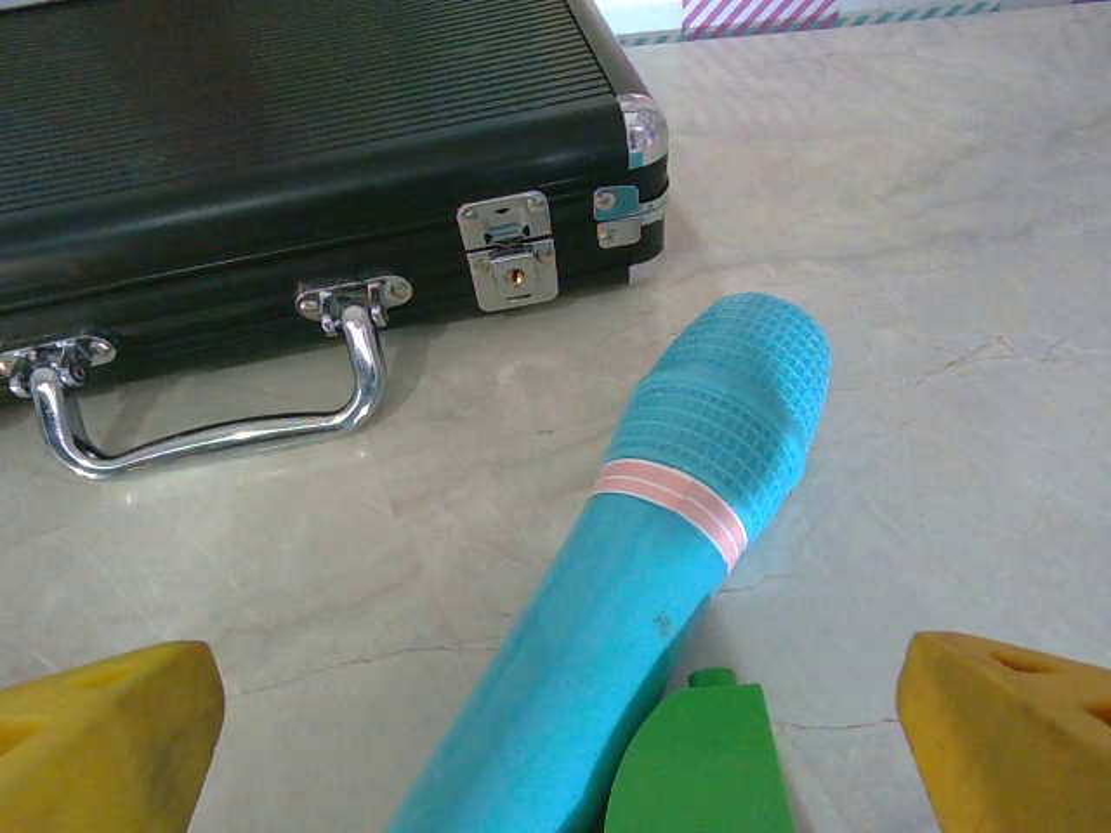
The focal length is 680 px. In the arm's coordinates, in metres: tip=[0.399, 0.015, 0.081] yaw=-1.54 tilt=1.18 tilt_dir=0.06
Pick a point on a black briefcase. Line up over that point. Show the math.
Black briefcase: at (261, 139)
Spot straight below the gripper: (575, 750)
Offset right in the image ≈ -0.088 m
Offset up in the image ≈ 0.164 m
Image right, in the arm's axes = (cos(yaw), sin(yaw)) = (cos(-1.54), sin(-1.54)) = (0.031, -1.000)
Image up, in the arm's axes = (-sin(yaw), cos(yaw)) = (1.000, 0.031)
Move = offset right × image right + offset up × image up = -0.088 × (0.031, -1.000) + 0.164 × (1.000, 0.031) = (0.161, 0.093) m
Goal = tip + move = (0.399, 0.015) + (0.161, 0.093) = (0.560, 0.108) m
Length of the move = √(0.161² + 0.093²) = 0.186 m
Lined up before the move (within 0.02 m)? 0.186 ≥ 0.02, so no
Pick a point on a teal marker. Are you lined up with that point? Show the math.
Teal marker: at (677, 521)
Spot straight below the gripper: (575, 750)
Offset right in the image ≈ 0.022 m
Offset up in the image ≈ 0.042 m
Image right, in the arm's axes = (cos(yaw), sin(yaw)) = (cos(-1.54), sin(-1.54)) = (0.031, -1.000)
Image up, in the arm's axes = (-sin(yaw), cos(yaw)) = (1.000, 0.031)
Move = offset right × image right + offset up × image up = 0.022 × (0.031, -1.000) + 0.042 × (1.000, 0.031) = (0.043, -0.021) m
Goal = tip + move = (0.399, 0.015) + (0.043, -0.021) = (0.442, -0.006) m
Length of the move = √(0.043² + (-0.021)²) = 0.048 m
Lined up (within 0.02 m)? 0.048 ≥ 0.02, so no
